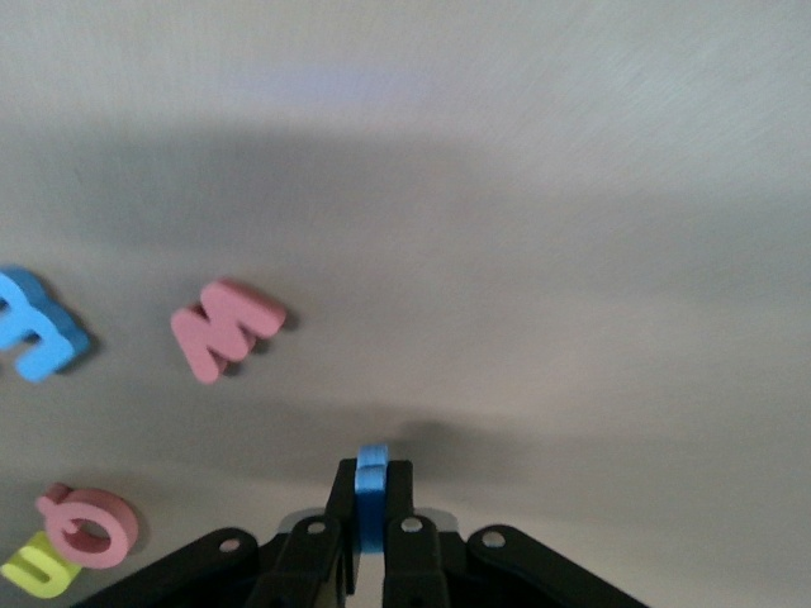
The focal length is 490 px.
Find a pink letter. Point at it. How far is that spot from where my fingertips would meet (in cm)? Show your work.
Where the fingertips would meet: at (375, 484), depth ~ 16.4 cm
Pink letter: at (218, 332), depth ~ 15.5 cm
Ahead = object depth - fingertip depth = 15.5 - 16.4 = -0.9 cm
Right of the fingertips ~ -4.9 cm
Down from the fingertips ~ -5.1 cm
Straight-line distance = sqrt(ahead**2 + right**2 + down**2) = sqrt((-0.9)**2 + (-4.9)**2 + (-5.1)**2) = 7.1 cm
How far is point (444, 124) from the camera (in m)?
0.137
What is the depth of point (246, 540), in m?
0.111
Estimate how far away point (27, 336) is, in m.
0.163
